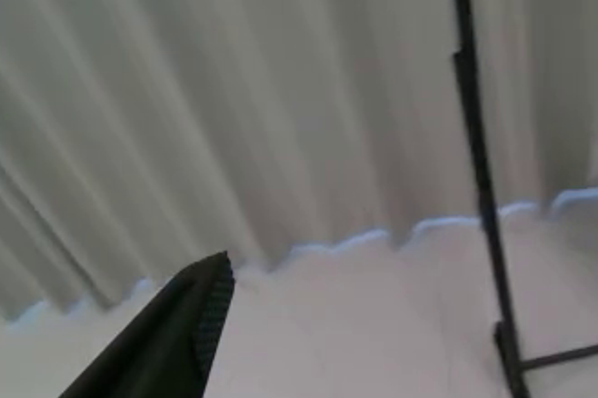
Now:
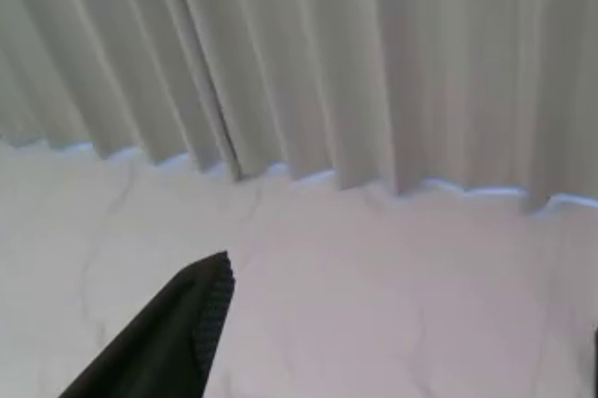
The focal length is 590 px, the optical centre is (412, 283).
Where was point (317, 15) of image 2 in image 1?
[130, 126]
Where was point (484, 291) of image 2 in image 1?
[379, 334]
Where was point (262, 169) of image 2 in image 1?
[127, 291]
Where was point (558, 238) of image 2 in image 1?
[432, 262]
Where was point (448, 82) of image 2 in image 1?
[280, 152]
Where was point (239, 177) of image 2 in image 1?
[105, 306]
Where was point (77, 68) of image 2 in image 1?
out of view
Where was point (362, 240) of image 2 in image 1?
[248, 326]
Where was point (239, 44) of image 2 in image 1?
[60, 176]
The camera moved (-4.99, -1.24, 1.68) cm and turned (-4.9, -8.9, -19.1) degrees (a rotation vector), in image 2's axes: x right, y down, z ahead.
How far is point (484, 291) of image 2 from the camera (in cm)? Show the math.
Match in image 1: (379, 334)
Lens distortion: small
Without the rotation = (379, 334) rotated by (4.9, 8.9, 19.1) degrees = (463, 286)
Shift in x = 463 − 484 = -21 px
Pixels from centre = 463 − 412 = 51 px
Depth = (focal length × move right − pixels from centre × move ahead) ÷ shift = (590 × (-4.99) − 51 × 1.68) ÷ (-21) = (-2944.1 − 85.68) ÷ (-21) = -3029.78 ÷ (-21) = 144.3 cm
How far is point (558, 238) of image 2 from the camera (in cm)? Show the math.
Match in image 1: (432, 262)
Lens distortion: small
Without the rotation = (432, 262) rotated by (4.9, 8.9, 19.1) degrees = (538, 235)
Shift in x = 538 − 558 = -20 px
Pixels from centre = 538 − 412 = 126 px
Depth = (focal length × move right − pixels from centre × move ahead) ÷ shift = (590 × (-4.99) − 126 × 1.68) ÷ (-20) = (-2944.1 − 211.68) ÷ (-20) = -3155.78 ÷ (-20) = 157.8 cm
